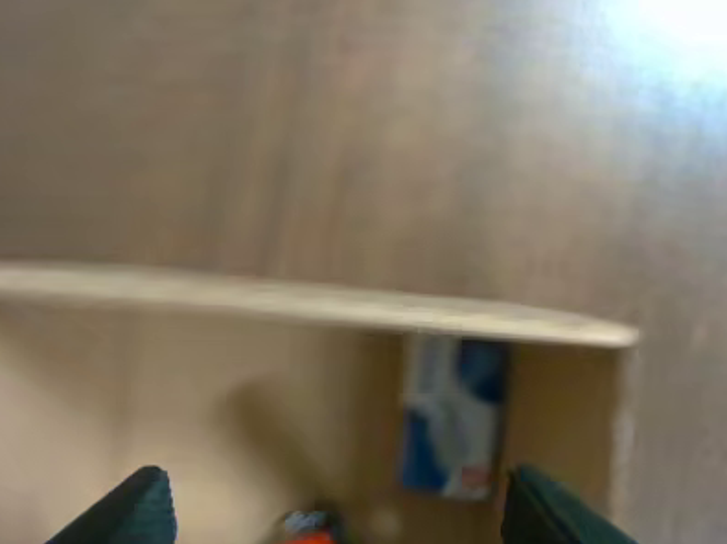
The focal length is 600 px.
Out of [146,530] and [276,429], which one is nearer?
[146,530]

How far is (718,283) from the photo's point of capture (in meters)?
0.209

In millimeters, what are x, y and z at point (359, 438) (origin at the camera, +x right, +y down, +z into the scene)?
(-1, 59, 209)

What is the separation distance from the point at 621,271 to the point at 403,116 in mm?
92

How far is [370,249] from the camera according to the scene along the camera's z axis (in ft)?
0.687

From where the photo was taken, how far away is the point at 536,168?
0.209 metres

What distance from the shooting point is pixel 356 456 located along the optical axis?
0.210 meters

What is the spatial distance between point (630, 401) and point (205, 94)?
18.2 cm

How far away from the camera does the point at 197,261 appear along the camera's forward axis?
21.0cm

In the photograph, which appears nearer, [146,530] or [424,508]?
[146,530]

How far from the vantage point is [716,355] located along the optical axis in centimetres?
20.9

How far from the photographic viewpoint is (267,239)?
0.210 metres

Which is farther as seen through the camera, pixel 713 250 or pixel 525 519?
pixel 713 250

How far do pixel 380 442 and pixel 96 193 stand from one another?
0.134 metres

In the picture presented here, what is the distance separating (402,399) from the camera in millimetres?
209

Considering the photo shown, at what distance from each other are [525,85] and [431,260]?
0.068m

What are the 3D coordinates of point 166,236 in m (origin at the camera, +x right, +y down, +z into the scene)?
(-0.070, -0.013, 0.210)

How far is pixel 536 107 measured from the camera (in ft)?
0.684

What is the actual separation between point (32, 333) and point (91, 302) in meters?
0.025

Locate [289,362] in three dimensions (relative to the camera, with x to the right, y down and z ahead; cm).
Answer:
(-2.6, 3.2, 21.0)

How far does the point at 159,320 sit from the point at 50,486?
0.073 metres
